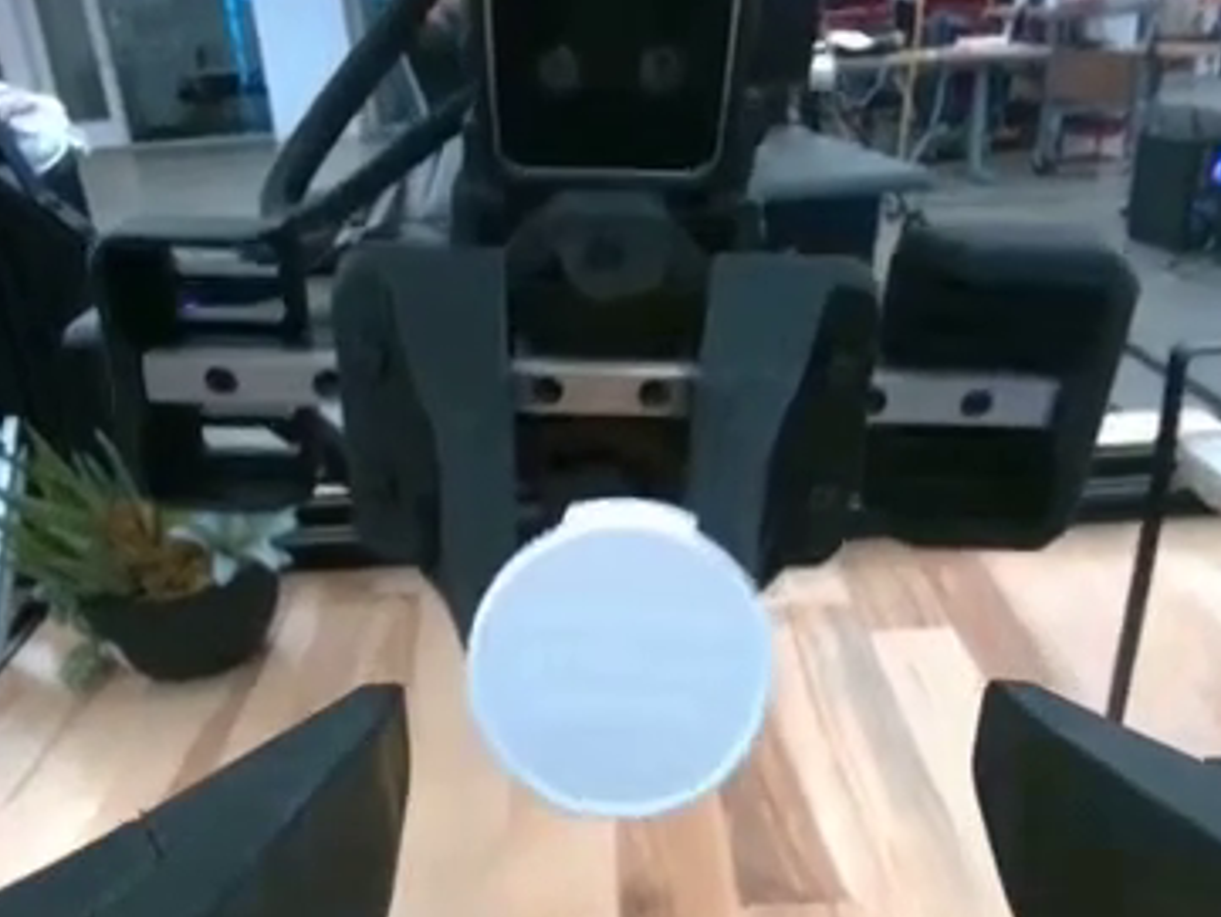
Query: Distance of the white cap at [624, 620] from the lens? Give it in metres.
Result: That's 0.092 metres.
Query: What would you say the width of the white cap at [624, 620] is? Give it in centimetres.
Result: roughly 2.6 centimetres
